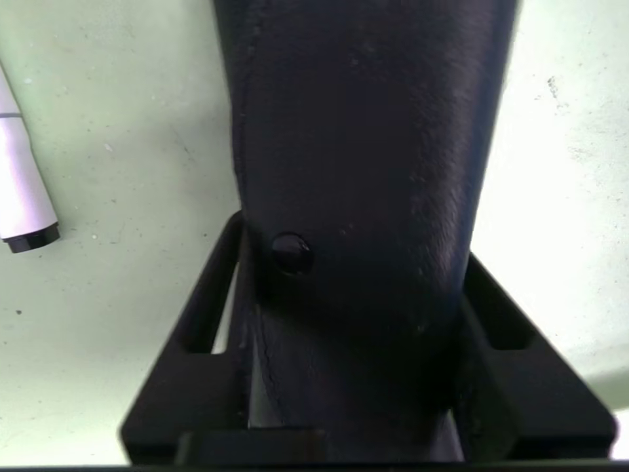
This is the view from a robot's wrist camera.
I want to know how far the case at (356, 131) is from the camera. (in inches) Answer: 3.4 inches
What depth would a depth sensor at the camera report for point (390, 328) (inches)? Answer: 3.8 inches
what depth is point (341, 190) at
(in inches) Answer: 3.6 inches
how far apart point (610, 375) and the case at (356, 131)
(in inches) Answer: 5.7 inches
Give me the direct distance from point (183, 370) to point (199, 96). (in inches) Answer: 3.1 inches
Need depth of point (610, 375) from the camera. (in inches) Answer: 6.2 inches
Point (461, 394) — depth (inches)? Answer: 3.7 inches
Let me know the depth of point (560, 311). (in inches) Answer: 5.9 inches
